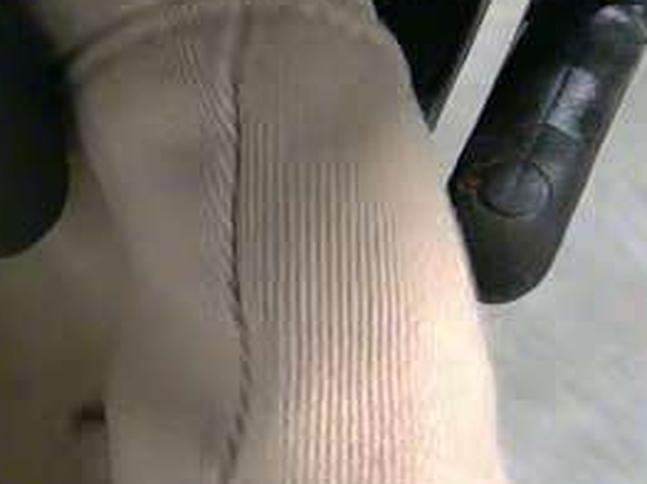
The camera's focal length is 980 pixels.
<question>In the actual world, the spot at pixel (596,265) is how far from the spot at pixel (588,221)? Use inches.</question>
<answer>1.0 inches</answer>
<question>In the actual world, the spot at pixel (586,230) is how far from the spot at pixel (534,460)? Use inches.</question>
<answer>5.2 inches</answer>
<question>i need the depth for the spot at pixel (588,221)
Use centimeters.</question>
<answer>57.5 centimeters</answer>
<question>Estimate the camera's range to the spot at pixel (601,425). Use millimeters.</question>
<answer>545 millimeters</answer>
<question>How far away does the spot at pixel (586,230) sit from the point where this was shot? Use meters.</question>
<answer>0.574 meters</answer>
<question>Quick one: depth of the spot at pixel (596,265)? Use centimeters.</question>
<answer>56.8 centimeters</answer>
